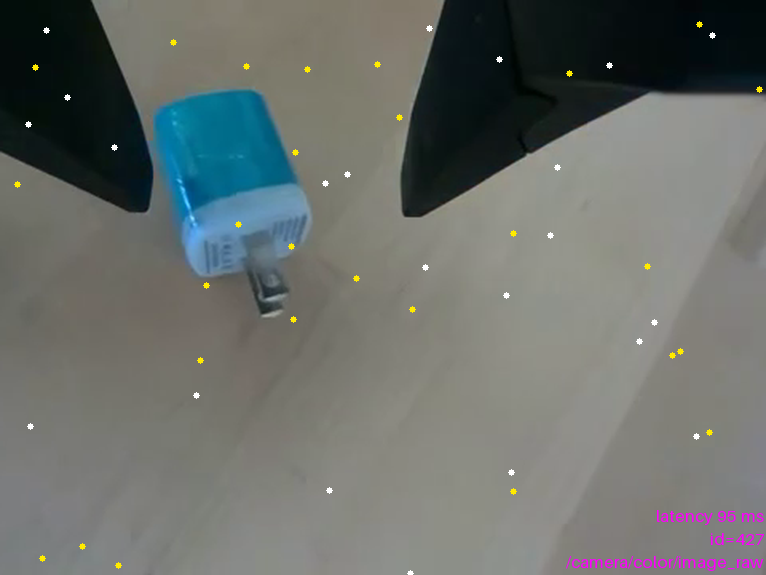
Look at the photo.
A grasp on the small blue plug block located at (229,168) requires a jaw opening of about 0.028 metres.
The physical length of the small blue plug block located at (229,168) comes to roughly 0.057 metres.
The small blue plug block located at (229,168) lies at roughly 0.114 metres from the camera.
